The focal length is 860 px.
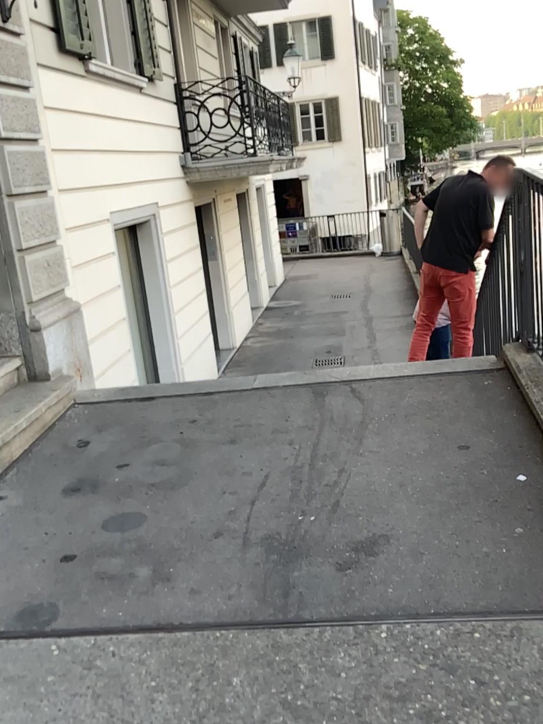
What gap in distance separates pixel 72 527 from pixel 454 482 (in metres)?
1.61

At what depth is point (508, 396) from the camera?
458cm

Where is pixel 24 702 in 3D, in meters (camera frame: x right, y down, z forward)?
(-0.71, 0.98, 2.49)

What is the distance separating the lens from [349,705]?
2.31 meters

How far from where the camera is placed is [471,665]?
244cm

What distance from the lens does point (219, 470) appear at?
400 cm

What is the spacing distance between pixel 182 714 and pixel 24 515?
168 cm

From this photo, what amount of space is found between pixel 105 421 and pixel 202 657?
2470 millimetres

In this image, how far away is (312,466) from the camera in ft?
12.9

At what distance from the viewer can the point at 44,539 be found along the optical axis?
139 inches

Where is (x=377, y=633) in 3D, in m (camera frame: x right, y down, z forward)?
(0.33, 0.84, 2.65)

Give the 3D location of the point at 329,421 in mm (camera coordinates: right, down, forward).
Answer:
(297, 309, 4446)

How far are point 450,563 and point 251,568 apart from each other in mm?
715

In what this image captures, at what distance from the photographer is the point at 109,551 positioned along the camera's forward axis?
11.0ft

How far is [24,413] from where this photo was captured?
470cm

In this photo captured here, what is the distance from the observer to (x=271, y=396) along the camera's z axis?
4.94m
